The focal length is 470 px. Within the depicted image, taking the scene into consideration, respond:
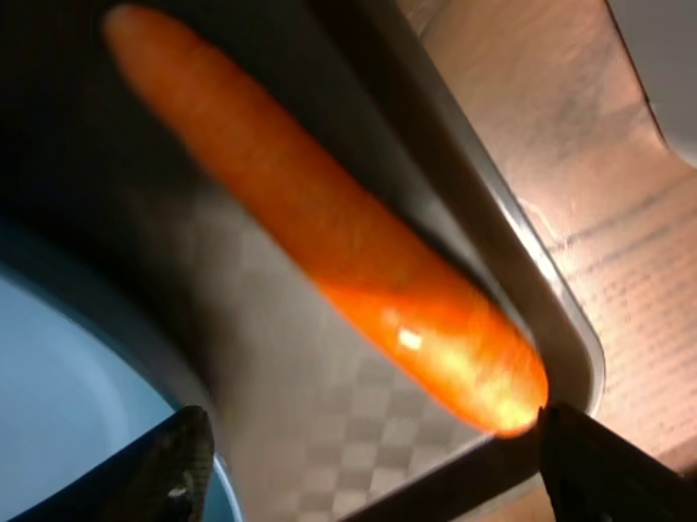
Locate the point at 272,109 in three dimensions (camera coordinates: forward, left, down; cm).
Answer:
(9.9, 1.6, -3.1)

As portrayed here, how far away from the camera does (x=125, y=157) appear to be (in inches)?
4.57

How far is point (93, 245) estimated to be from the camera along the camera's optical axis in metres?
0.126

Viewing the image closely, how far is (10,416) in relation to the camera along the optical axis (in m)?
0.149

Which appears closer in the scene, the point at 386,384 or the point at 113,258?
the point at 113,258

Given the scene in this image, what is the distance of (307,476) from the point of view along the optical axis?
0.547 ft

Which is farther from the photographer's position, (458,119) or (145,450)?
(458,119)

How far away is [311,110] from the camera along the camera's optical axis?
11.2 cm

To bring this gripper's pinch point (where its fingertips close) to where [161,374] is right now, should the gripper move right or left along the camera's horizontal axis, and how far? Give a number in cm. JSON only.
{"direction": "left", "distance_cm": 5.1}

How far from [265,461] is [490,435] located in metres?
0.078

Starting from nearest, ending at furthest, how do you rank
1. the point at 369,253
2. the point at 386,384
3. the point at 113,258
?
1. the point at 369,253
2. the point at 113,258
3. the point at 386,384

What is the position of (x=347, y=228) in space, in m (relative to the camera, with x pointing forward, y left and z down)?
(0.102, 0.000, -0.007)

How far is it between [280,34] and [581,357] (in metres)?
0.117

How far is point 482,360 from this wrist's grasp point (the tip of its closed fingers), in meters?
0.034

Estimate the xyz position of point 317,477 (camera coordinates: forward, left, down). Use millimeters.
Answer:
(167, 11, 77)

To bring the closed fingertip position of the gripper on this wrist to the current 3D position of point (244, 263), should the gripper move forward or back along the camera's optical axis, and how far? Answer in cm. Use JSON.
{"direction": "forward", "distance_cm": 3.4}

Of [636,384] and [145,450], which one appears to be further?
[636,384]

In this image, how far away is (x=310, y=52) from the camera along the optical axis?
10.6 cm

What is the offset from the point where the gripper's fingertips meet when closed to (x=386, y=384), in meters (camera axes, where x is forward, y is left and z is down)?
(0.055, -0.008, 0.006)

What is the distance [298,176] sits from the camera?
99mm

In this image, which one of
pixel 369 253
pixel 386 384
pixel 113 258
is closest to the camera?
pixel 369 253

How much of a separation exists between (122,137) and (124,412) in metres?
0.086

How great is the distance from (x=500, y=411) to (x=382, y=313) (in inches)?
1.68

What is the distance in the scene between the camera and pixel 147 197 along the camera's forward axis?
0.121m

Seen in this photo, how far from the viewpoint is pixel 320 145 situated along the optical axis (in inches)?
4.11

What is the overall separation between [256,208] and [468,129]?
51mm

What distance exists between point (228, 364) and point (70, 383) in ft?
0.155
